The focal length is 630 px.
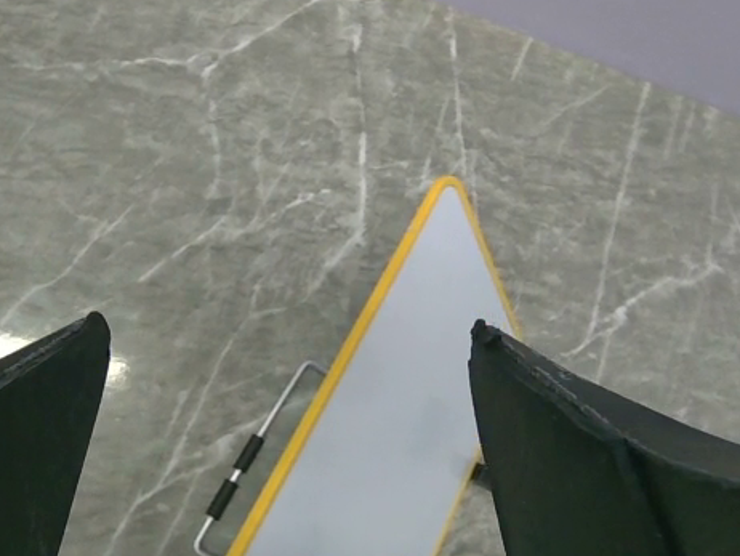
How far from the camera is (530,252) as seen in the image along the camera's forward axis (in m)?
0.58

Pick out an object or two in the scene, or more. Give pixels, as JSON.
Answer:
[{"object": "thin wire stand", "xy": [250, 452]}]

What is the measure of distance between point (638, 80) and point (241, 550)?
0.64m

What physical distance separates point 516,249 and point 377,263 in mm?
138

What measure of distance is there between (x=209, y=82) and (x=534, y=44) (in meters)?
0.34

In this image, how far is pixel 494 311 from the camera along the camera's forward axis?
46.3cm

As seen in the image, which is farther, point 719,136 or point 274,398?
point 719,136

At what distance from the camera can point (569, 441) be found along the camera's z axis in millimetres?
96

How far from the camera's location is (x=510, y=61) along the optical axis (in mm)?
629

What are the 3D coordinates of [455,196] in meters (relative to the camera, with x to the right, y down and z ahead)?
(0.050, -0.049, 0.379)

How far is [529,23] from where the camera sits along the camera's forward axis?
635 mm

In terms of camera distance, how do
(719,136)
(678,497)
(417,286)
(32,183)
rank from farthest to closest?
(719,136), (32,183), (417,286), (678,497)

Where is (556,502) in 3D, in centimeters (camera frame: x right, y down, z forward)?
(2.9, 3.5, 10.1)

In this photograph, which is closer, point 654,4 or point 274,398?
point 274,398

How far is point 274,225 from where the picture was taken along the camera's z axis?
488 mm

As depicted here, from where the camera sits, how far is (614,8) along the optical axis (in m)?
0.61

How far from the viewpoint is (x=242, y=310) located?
18.14 inches

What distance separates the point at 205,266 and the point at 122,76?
0.541 feet
